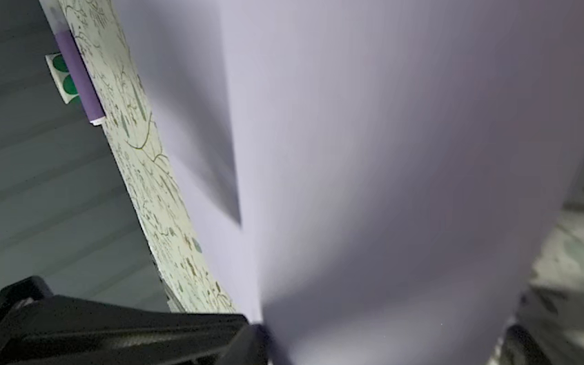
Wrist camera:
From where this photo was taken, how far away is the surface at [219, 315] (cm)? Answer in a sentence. In camera coordinates, the surface at [219, 315] has a depth of 19.1 cm.
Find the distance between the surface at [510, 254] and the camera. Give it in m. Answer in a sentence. From the viewpoint of this photo, the surface at [510, 254] is 0.087 m away.
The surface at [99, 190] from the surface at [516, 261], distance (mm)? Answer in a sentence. The real-world distance between the surface at [99, 190] and the surface at [516, 261] is approximately 673 mm.
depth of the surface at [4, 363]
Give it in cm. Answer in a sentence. The surface at [4, 363] is at a depth of 18.7 cm.
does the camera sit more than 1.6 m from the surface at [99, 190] No.
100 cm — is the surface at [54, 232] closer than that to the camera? Yes.
